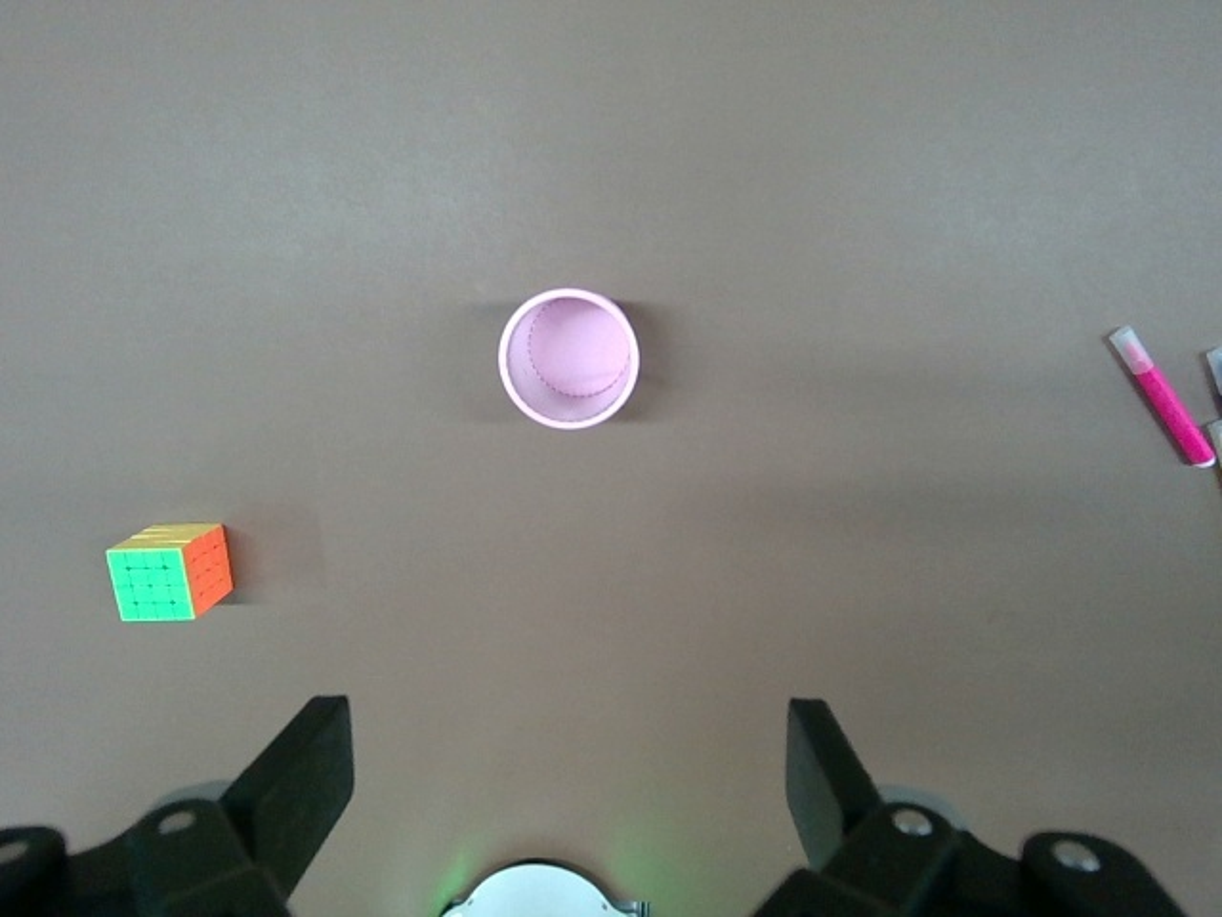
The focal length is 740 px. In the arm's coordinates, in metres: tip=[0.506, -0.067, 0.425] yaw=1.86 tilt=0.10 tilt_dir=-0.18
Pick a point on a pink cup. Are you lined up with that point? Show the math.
Pink cup: at (505, 360)
Going straight down, the gripper lands at: (628, 448)
Offset right in the image ≈ -0.076 m
Offset up in the image ≈ 0.075 m
Image right, in the arm's axes = (cos(yaw), sin(yaw)) = (cos(1.86), sin(1.86)) = (-0.285, 0.958)
Image up, in the arm's axes = (-sin(yaw), cos(yaw)) = (-0.958, -0.285)
Move = offset right × image right + offset up × image up = -0.076 × (-0.285, 0.958) + 0.075 × (-0.958, -0.285) = (-0.050, -0.094) m
Target = tip + move = (0.506, -0.067) + (-0.050, -0.094) = (0.456, -0.161) m
Distance to move = √((-0.050)² + (-0.094)²) = 0.106 m
Lined up (within 0.02 m)? 0.106 ≥ 0.02, so no
